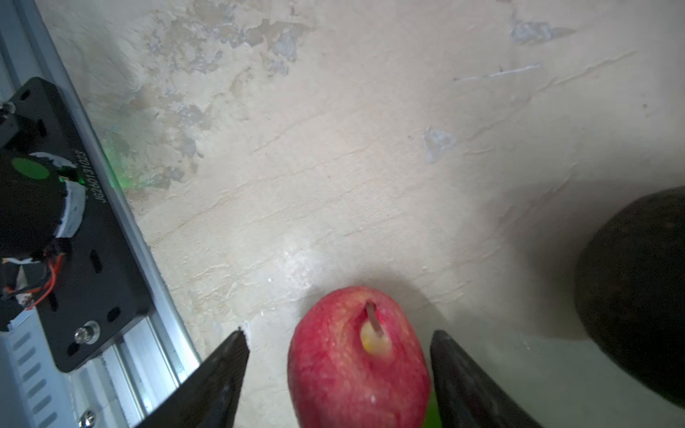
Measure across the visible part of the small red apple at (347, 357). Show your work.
Real size ≈ 5.0 cm
Edges: (288, 357), (423, 357)
Size in the image = 423 - 288 = 135 px
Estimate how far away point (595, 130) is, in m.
0.112
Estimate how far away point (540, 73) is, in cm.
11.9
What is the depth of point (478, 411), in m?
0.064
